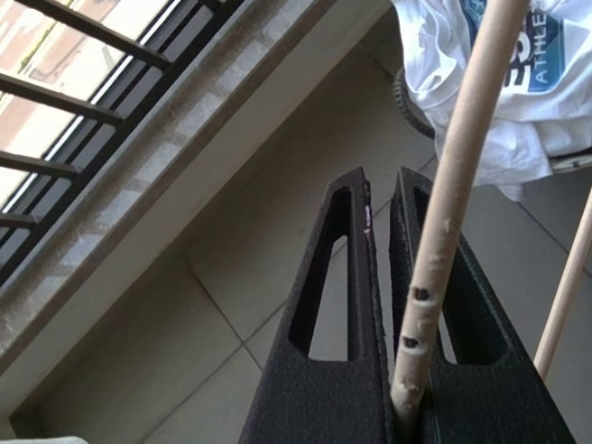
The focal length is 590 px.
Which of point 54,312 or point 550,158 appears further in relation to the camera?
point 54,312

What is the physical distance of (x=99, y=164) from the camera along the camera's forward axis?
1.08m

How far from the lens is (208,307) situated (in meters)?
1.34

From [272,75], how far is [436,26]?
35.7cm

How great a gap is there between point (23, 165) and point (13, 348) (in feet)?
1.46

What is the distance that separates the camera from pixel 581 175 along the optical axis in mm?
998

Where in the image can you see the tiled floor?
(254,239)

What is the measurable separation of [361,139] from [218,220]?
371mm

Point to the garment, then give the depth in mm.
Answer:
[589,23], 646 mm

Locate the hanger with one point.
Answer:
(471,124)

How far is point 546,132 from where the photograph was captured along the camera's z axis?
0.71 meters

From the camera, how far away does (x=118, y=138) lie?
41.44 inches

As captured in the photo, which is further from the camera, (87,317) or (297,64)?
(87,317)

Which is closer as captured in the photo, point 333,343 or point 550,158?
point 550,158

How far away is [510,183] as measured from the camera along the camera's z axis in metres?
0.75

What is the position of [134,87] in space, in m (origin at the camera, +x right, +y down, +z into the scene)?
(-0.279, -0.235, 1.033)

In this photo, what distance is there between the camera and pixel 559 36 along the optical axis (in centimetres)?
66.6

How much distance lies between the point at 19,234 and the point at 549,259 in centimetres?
96.9

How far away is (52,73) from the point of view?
0.91m

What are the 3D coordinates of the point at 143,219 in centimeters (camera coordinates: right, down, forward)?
(-29.1, -0.5, 114.8)
